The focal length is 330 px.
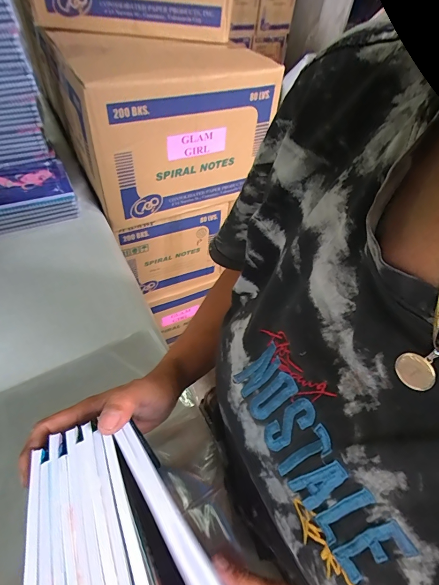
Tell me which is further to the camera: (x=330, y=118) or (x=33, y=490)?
(x=33, y=490)

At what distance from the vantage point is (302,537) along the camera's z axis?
20.3 cm

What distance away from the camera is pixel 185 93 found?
0.62m

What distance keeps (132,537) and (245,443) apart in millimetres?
95

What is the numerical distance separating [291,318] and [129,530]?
17.3 centimetres

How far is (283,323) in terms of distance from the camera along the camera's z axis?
0.700ft

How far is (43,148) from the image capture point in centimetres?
74.9

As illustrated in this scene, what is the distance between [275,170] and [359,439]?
17.6cm

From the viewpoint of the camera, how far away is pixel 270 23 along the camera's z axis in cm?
210.5

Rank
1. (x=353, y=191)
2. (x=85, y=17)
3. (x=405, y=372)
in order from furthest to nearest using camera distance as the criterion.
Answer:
(x=85, y=17) → (x=353, y=191) → (x=405, y=372)

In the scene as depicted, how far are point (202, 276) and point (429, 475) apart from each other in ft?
3.04

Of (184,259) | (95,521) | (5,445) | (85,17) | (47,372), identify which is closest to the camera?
(95,521)

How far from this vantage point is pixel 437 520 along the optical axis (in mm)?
148

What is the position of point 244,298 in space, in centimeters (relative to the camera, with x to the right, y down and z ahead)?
(2.2, 0.6, 29.2)

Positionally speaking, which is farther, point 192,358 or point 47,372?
point 47,372

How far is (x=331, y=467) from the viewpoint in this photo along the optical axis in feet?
0.59

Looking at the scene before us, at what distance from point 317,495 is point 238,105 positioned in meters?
0.70

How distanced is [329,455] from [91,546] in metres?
0.15

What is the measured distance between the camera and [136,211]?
0.74m

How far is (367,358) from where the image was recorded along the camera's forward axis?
0.556 feet

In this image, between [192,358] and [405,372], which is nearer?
[405,372]

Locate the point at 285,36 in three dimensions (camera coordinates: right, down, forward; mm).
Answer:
(450, -1734, 2237)

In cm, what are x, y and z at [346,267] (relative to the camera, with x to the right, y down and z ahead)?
(6.9, -1.4, 17.9)
